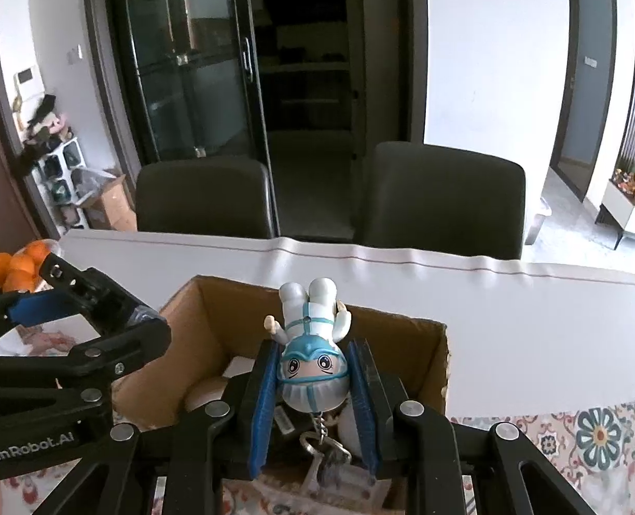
[INFO] point (88, 68) rearward offset from point (181, 248) (mm): 559
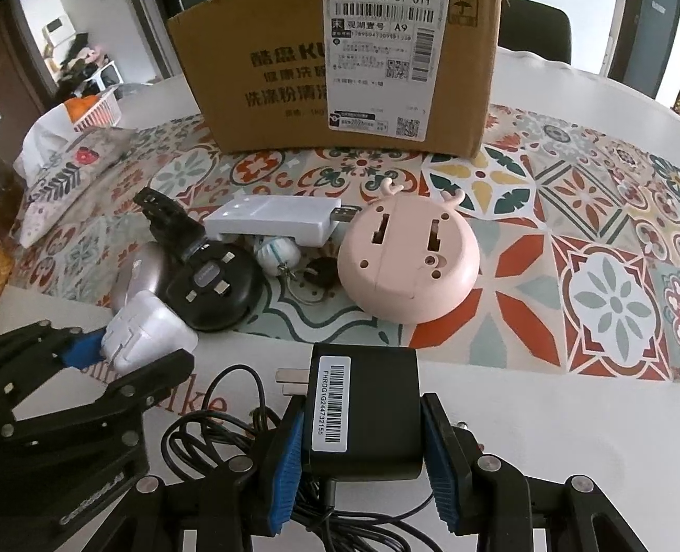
[INFO] point (108, 371) rearward offset from point (98, 361) (mm): 39
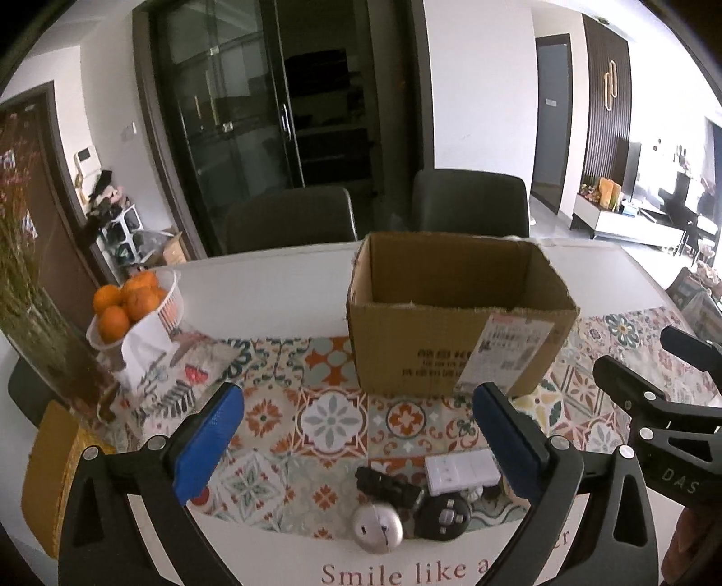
[INFO] point (425, 144) rearward offset from point (273, 489) (mm): 921
